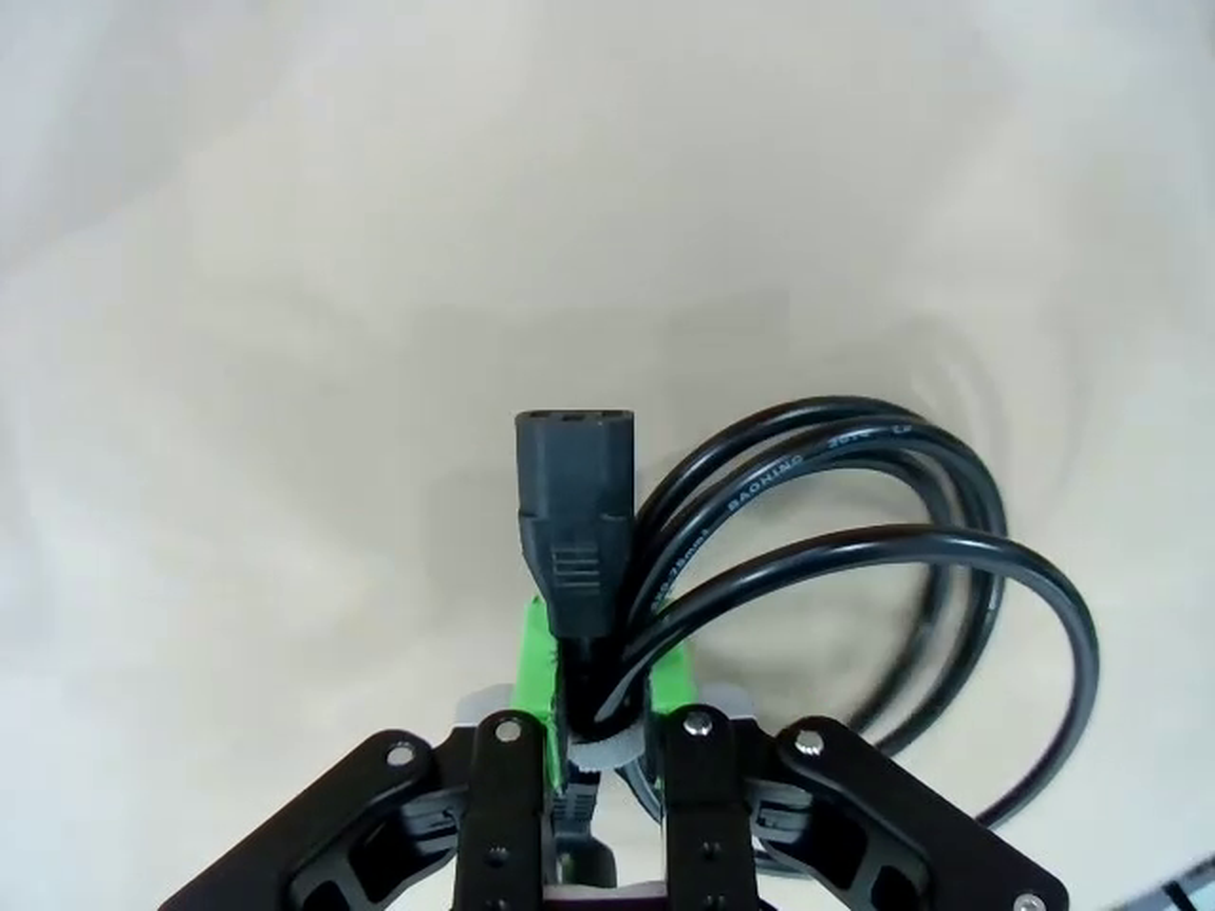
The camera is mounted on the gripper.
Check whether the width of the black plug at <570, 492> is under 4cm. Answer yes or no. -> yes
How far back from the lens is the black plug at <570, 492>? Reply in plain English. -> Depth: 12.4cm.
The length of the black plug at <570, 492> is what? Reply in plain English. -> close to 4.4cm
